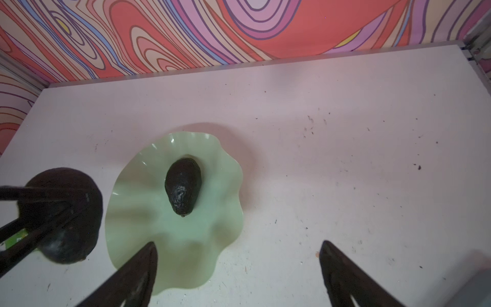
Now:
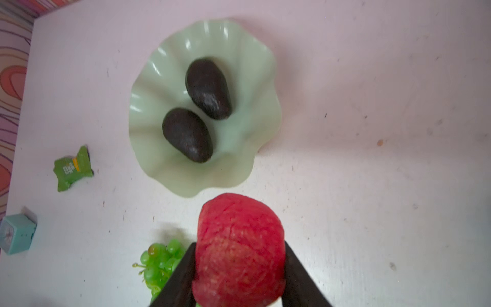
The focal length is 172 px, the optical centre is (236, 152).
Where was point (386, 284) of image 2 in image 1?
out of view
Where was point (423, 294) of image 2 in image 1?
out of view
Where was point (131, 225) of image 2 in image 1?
out of view
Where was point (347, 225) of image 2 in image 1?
out of view
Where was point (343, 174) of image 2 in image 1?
[288, 281]
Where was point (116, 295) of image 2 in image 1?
out of view
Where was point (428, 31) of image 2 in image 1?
[347, 166]
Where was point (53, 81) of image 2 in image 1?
[41, 144]
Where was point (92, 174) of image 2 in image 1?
hidden
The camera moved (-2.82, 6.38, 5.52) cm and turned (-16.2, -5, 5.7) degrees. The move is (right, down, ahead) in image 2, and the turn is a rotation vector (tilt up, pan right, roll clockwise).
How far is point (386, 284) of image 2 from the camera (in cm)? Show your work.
Same point in image 1: out of view, so can't triangulate
Depth by eye ~ 19.9 cm
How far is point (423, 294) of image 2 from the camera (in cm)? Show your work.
Same point in image 1: out of view, so can't triangulate
Depth by eye ~ 18.9 cm
